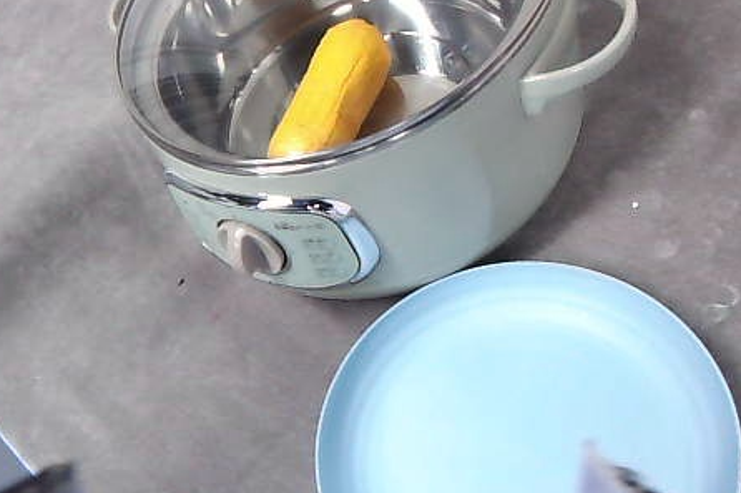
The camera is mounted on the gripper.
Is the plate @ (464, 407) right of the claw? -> Yes.
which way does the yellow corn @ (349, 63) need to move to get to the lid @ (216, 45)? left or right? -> Left.
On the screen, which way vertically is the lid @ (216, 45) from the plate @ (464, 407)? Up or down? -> Up.
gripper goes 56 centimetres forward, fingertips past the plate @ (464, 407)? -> Yes.
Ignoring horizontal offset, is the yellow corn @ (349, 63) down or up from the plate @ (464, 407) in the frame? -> Up.
